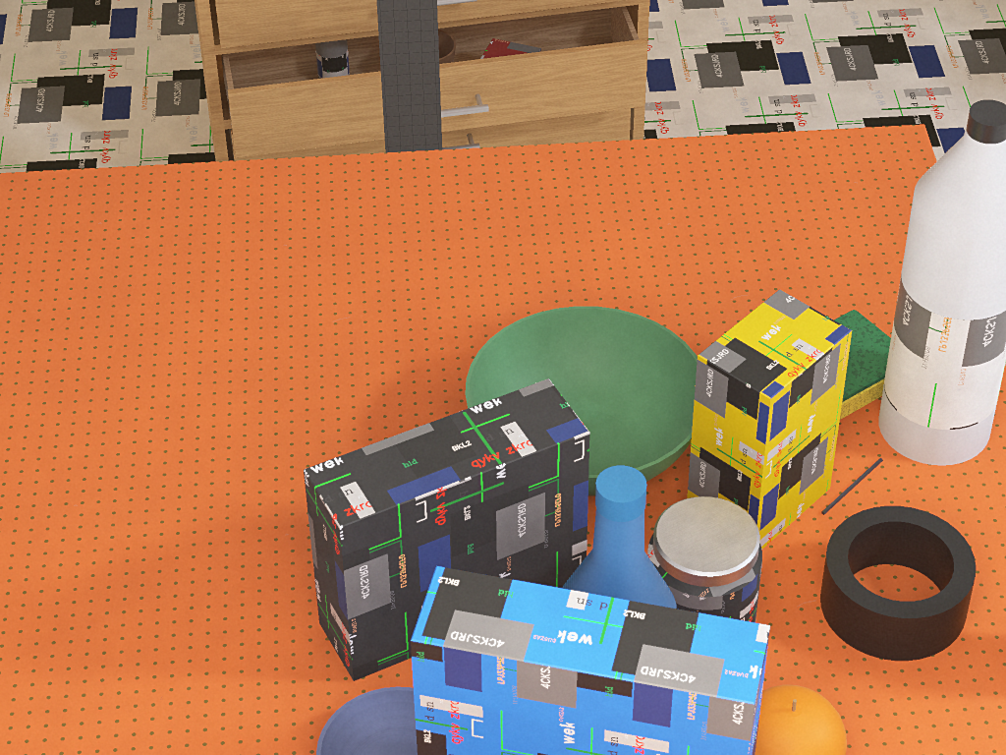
the box at (769,412) depth value - 1.56 meters.
the bowl at (600,380) depth from viewpoint - 1.78 meters.
less depth (the bottle at (952,302) vs pixel (685,611)) - Pixel (685,611).
spatial distance the box at (769,412) to the bottle at (952,302) - 0.17 meters.
lens-to-pixel (541,577) distance - 1.62 meters.
line length the bowl at (600,380) to pixel (579,16) - 1.69 meters.
pixel (579,16) range from camera - 3.38 meters.
